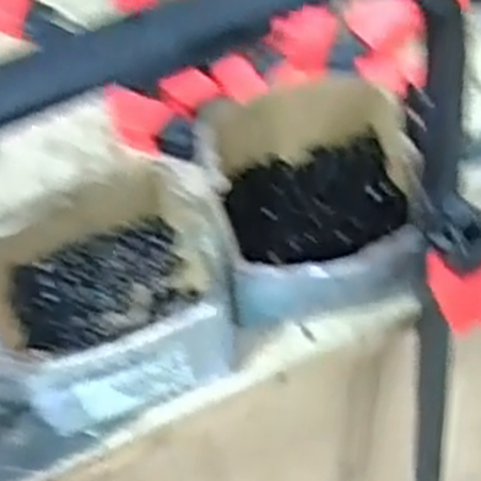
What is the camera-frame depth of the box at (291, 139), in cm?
71.8
